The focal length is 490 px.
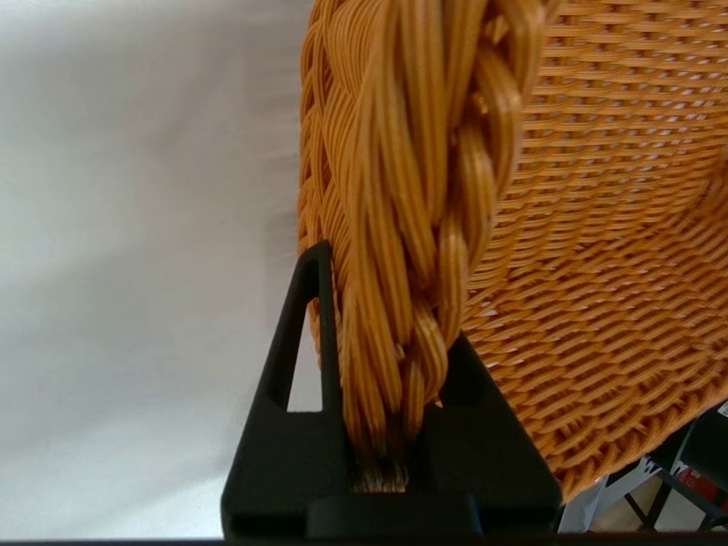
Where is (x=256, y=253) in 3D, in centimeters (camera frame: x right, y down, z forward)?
(-3.8, -0.7, 17.2)

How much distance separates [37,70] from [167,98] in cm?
3.2

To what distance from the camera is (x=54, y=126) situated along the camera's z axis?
4.81 inches

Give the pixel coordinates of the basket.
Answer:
(431, 189)

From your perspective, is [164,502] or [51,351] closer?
[51,351]

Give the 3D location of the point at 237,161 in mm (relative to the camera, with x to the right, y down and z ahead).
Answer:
(-41, -36, 154)

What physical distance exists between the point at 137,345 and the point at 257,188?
0.219ft

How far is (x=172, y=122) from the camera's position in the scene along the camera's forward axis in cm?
13.8

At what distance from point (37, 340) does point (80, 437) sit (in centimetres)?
4.2

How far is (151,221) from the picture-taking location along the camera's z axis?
146 millimetres

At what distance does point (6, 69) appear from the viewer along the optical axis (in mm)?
112

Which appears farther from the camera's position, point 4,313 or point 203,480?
point 203,480

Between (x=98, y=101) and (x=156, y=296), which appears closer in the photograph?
(x=98, y=101)

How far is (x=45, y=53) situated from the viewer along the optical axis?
4.53 inches

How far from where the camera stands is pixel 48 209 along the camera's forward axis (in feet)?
0.42

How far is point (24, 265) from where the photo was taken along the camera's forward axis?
0.13 meters

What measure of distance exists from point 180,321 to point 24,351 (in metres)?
0.05

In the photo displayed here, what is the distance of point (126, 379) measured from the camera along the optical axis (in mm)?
162
